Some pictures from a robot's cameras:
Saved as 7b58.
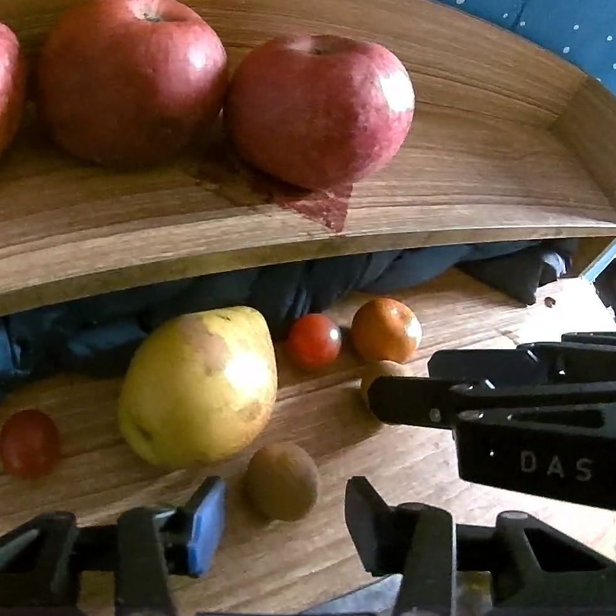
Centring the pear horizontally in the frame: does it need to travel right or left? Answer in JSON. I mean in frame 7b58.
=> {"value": "right"}
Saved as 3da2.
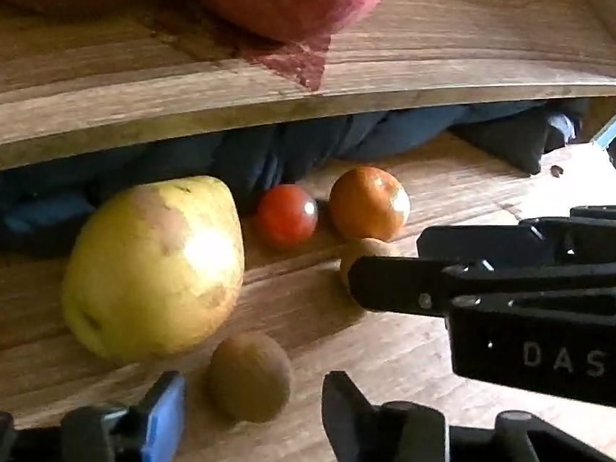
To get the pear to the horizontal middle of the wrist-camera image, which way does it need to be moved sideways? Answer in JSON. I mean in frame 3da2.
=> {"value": "right"}
